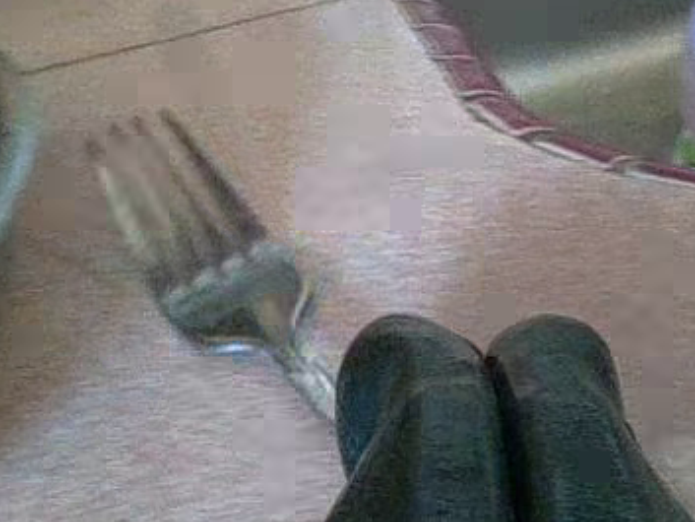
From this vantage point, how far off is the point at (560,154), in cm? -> 15.9 centimetres
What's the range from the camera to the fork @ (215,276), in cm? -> 14.6 centimetres
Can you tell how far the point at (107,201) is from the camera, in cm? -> 17.5 centimetres
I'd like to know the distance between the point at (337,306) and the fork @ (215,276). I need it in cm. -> 2.3 centimetres
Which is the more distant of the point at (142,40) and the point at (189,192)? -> the point at (142,40)
